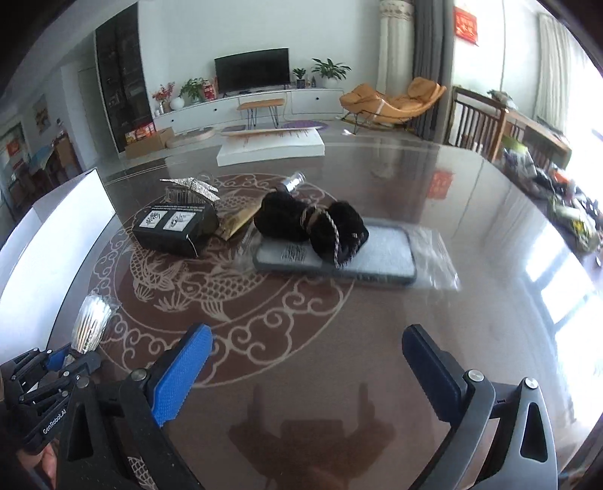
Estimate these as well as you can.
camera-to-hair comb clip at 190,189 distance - 10.4in
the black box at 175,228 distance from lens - 9.0in
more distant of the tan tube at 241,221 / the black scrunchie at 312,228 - The tan tube
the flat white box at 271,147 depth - 15.7in
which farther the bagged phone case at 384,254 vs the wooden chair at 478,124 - The wooden chair
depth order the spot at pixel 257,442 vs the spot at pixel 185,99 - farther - The spot at pixel 185,99
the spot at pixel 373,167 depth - 15.1in
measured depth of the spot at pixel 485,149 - 57.6in
